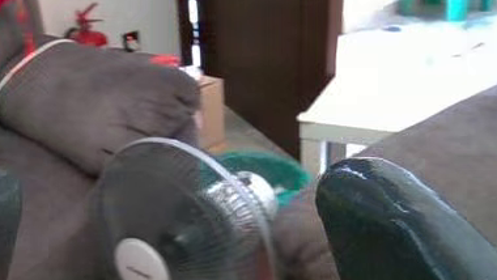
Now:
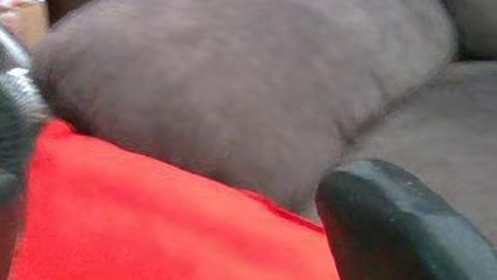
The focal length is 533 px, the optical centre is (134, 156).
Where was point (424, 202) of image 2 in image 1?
on the gripper
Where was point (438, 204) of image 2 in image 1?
on the gripper
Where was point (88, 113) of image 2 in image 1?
out of view
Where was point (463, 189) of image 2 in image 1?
out of view
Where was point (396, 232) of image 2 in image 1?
on the gripper
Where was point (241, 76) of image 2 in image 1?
out of view
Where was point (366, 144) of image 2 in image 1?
out of view
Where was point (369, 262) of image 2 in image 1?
on the gripper
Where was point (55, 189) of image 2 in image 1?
out of view
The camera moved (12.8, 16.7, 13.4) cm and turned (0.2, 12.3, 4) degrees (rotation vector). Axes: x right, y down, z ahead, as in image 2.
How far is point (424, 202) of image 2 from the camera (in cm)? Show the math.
In image 1: it moves with the camera, so can't triangulate
Depth ≈ 7.7 cm
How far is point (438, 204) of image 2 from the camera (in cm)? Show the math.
In image 1: it moves with the camera, so can't triangulate
Depth ≈ 7.6 cm
